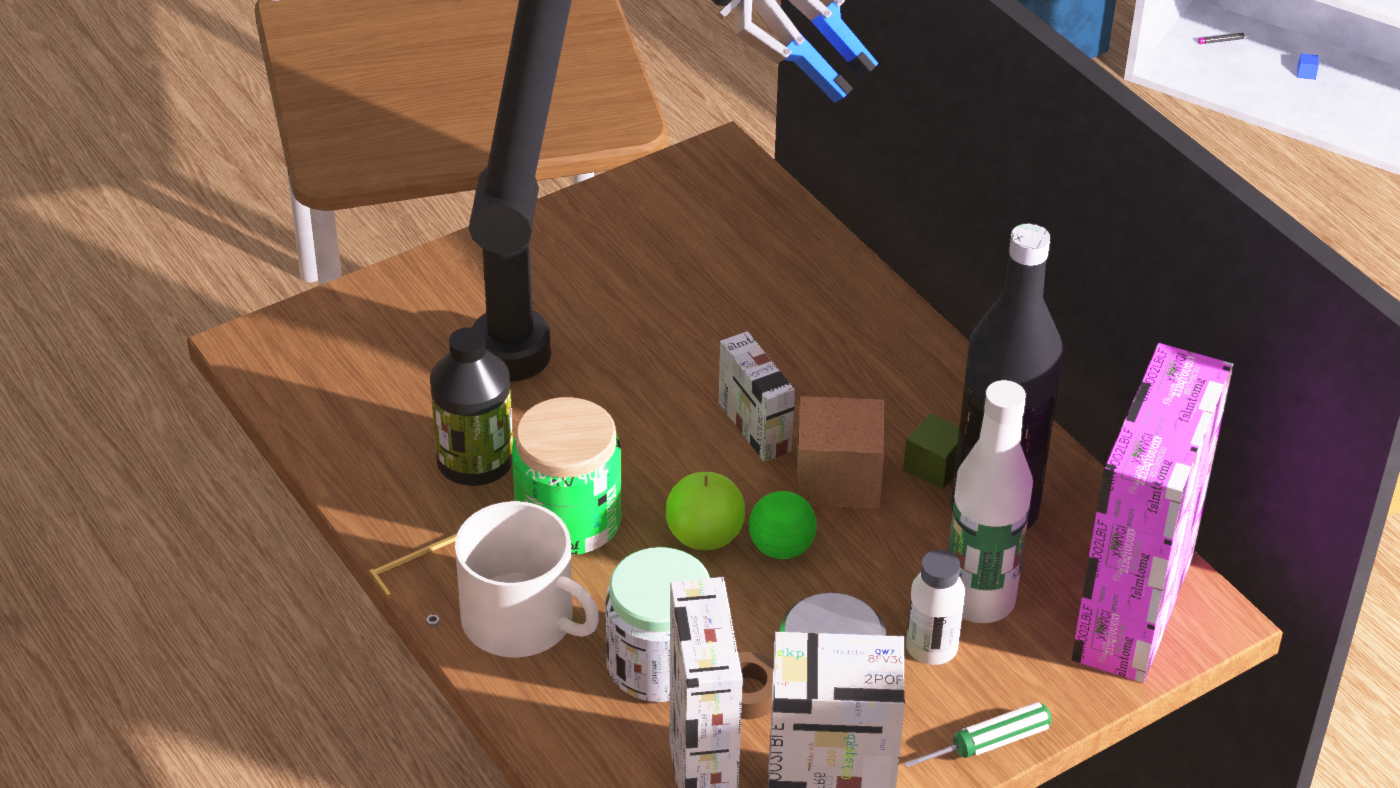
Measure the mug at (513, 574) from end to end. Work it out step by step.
Real size ≈ 12.5 cm
Edge pixels: (489, 506), (542, 651)
Apparent size = √((542 − 489)² + (651 − 506)²) = 154 px
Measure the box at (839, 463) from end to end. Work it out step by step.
Real size ≈ 9.3 cm
Edge pixels: (838, 506), (842, 398)
Apparent size = √((842 − 838)² + (506 − 398)²) = 108 px
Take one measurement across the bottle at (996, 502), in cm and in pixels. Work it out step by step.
Real size ≈ 5.9 cm
Edge pixels: (954, 497), (1029, 506)
Apparent size = √((1029 − 954)² + (506 − 497)²) = 76 px
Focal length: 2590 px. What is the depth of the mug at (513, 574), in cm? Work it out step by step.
Depth = focal length × real size / apparent size = 2590 × 12.5 / 154 = 210.2 cm
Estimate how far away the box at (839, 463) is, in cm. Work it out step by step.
Depth = focal length × real size / apparent size = 2590 × 9.3 / 108 = 223.0 cm
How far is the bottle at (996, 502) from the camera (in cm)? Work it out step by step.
Depth = focal length × real size / apparent size = 2590 × 5.9 / 76 = 201.1 cm
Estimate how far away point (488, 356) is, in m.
2.166
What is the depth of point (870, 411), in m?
2.197
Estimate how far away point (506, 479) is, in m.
2.230
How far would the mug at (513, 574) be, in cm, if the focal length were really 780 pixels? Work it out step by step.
Depth = focal length × real size / apparent size = 780 × 12.5 / 154 = 63.3 cm
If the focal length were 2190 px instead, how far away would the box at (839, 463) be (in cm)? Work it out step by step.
Depth = focal length × real size / apparent size = 2190 × 9.3 / 108 = 188.6 cm
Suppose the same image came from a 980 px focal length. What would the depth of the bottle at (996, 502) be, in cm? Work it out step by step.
Depth = focal length × real size / apparent size = 980 × 5.9 / 76 = 76.1 cm
